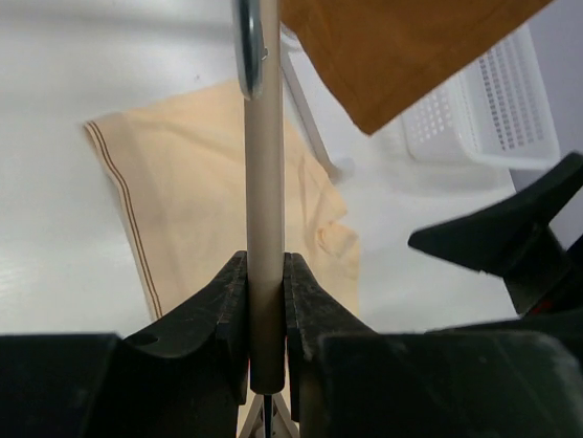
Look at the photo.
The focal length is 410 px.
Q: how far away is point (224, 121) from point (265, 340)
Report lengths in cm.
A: around 34.2 cm
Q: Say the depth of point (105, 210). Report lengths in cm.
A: around 34.0 cm
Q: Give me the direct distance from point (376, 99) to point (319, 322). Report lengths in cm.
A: around 20.8 cm
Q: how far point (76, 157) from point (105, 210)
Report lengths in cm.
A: around 4.9 cm
